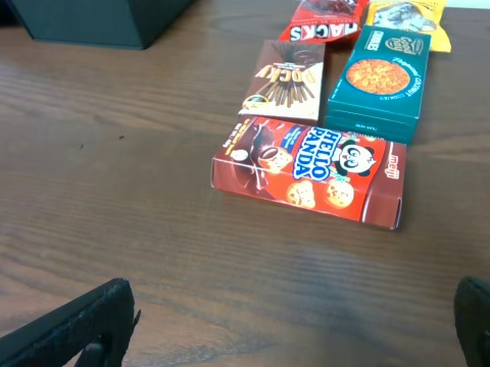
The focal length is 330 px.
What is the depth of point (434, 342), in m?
0.205
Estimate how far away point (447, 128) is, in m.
0.330
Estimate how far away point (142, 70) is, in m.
0.415
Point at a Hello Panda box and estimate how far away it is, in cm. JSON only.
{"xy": [320, 169], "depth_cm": 24.5}
